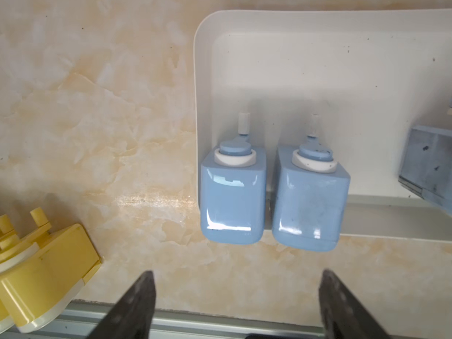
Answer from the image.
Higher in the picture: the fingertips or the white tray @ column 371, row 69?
The white tray @ column 371, row 69 is higher in the picture.
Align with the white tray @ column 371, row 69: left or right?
Right, that's it.
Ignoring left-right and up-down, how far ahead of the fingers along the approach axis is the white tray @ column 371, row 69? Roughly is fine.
Looks like 19 centimetres.
